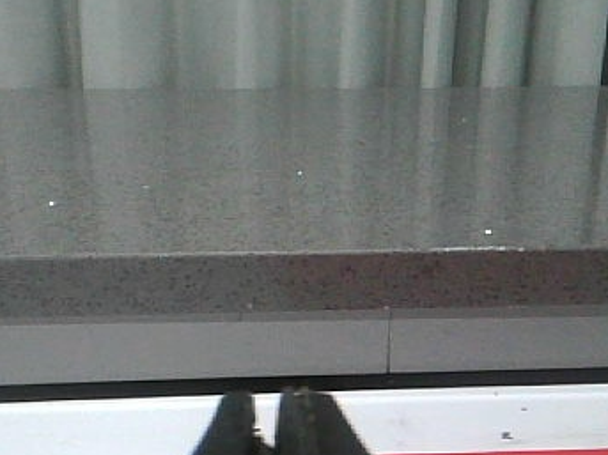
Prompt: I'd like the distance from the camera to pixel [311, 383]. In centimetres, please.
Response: Pixel [311, 383] sits about 55.6 centimetres away.

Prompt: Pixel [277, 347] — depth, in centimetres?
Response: Roughly 54.5 centimetres.

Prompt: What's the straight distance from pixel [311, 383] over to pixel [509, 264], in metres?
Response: Around 0.145 metres, point to point.

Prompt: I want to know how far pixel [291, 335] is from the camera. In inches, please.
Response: Estimated at 21.3 inches.

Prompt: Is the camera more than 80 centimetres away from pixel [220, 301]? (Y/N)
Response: N

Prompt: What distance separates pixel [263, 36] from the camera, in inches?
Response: It's 43.2 inches away.

